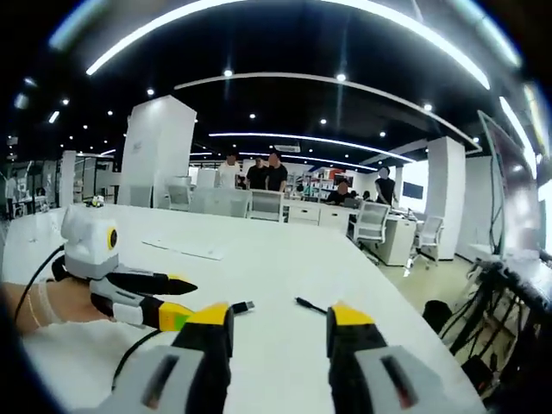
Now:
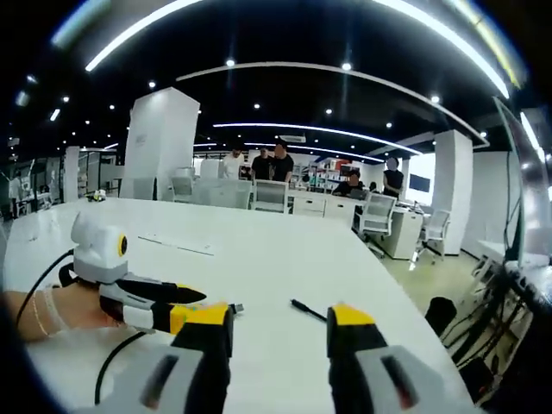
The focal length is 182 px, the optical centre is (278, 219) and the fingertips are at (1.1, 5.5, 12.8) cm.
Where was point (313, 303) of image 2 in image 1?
[315, 301]
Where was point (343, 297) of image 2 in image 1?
[342, 297]
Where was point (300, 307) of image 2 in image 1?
[305, 304]
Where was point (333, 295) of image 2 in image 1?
[333, 295]
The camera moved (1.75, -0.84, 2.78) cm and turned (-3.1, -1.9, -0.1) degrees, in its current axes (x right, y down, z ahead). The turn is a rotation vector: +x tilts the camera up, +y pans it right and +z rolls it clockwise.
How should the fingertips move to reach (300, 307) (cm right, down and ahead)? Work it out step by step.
Match in image 1: (305, 304)
Lens distortion: small
Corrected for the turn = (305, 304) rotated by (3.1, 1.9, 0.1) degrees = (310, 293)
Parallax in y = 293 − 307 = -14 px
Pixels from centre = 293 − 219 = 74 px
Depth = (focal length × move down − pixels from centre × move ahead) ÷ parallax = (182 × (-0.84) − 74 × 2.78) ÷ (-14) = (-152.88 − 205.72) ÷ (-14) = -358.6 ÷ (-14) = 25.6 cm
Right of the camera ≈ 3.4 cm
Down from the camera ≈ 13.5 cm
Offset = (right, down, depth) − fingertips = (3.4, 13.5, 25.6) − (1.1, 5.5, 12.8) = (2.3, 8.0, 12.8) cm
Would closing now pinch that exact spot? no
